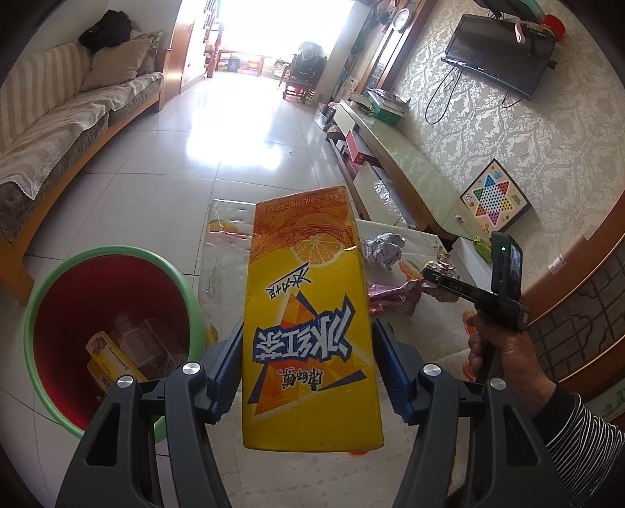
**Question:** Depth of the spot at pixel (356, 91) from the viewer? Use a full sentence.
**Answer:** The distance between the lens and the spot at pixel (356, 91) is 2.080 m.

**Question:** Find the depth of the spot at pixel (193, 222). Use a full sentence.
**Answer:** The depth of the spot at pixel (193, 222) is 0.895 m.

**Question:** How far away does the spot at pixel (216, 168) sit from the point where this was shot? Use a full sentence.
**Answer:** Along the camera's viewing axis, the spot at pixel (216, 168) is 1.169 m out.

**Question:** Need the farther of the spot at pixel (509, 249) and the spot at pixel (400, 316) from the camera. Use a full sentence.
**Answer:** Seen from the camera, of the spot at pixel (509, 249) and the spot at pixel (400, 316) the further one is the spot at pixel (400, 316).

